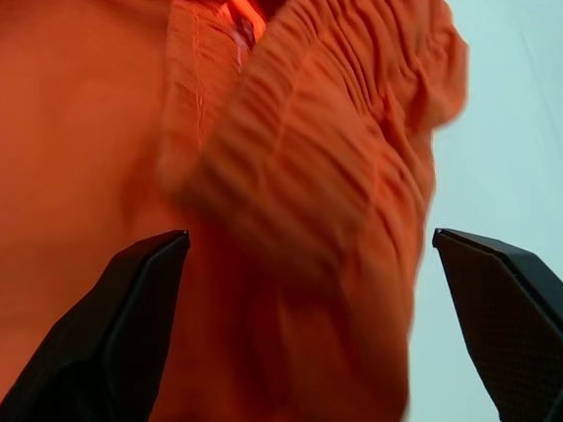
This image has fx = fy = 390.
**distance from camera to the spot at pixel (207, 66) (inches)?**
Approx. 5.2 inches.

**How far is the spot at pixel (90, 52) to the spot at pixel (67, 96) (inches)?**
Approx. 0.8 inches.

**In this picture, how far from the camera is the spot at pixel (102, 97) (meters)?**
Approx. 0.141 meters.

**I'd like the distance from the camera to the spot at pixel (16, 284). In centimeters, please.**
Approx. 12.5 centimeters.

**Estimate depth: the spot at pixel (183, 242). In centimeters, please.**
Approx. 9.2 centimeters.

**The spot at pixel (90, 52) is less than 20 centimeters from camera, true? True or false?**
True.

